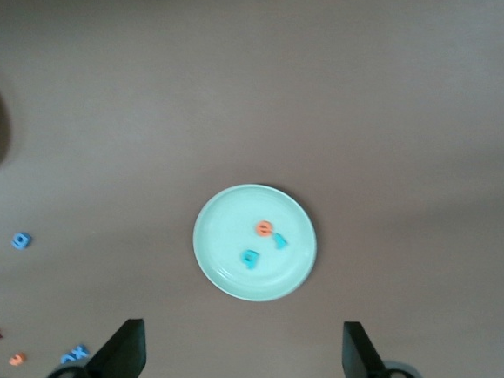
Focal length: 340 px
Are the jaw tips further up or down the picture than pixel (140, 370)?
up
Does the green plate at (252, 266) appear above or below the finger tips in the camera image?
above
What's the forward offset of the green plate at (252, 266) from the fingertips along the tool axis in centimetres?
39.8 cm
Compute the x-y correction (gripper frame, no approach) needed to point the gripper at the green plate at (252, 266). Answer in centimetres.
left by 1.3 cm, then down by 8.8 cm
